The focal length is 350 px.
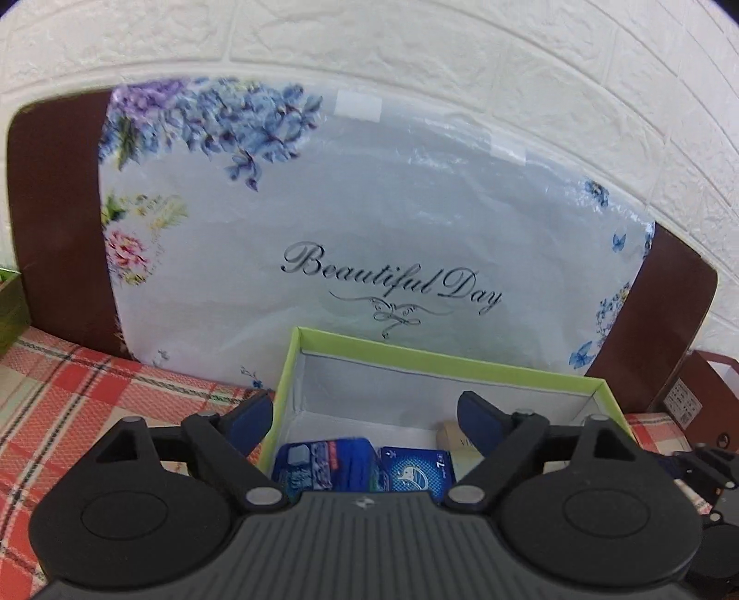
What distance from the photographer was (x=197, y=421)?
90mm

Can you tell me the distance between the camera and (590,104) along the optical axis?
0.20 metres

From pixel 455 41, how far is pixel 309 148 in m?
0.14

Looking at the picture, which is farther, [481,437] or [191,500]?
[481,437]

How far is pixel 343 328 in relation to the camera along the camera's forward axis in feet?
0.91

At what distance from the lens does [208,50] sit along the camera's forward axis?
17.5cm

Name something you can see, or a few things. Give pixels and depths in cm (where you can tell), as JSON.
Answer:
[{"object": "brown box", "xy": [693, 393]}, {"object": "blue mint container", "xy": [324, 464], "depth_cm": 17.4}, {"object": "lime-green open box", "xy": [439, 359], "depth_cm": 24.6}]

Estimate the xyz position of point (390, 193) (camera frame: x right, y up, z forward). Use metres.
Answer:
(0.018, 0.080, 0.221)

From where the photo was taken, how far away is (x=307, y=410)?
286 mm

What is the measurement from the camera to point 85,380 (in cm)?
24.2

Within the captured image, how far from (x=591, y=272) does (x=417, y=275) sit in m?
0.17

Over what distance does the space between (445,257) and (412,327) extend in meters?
0.06

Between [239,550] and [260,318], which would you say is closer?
[239,550]

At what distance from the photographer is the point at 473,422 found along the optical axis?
0.416 ft

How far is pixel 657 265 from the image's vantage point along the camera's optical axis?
258 mm

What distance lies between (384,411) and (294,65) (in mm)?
277

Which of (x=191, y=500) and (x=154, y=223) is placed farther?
(x=154, y=223)

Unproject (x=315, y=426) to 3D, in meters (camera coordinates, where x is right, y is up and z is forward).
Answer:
(-0.041, -0.096, 0.278)
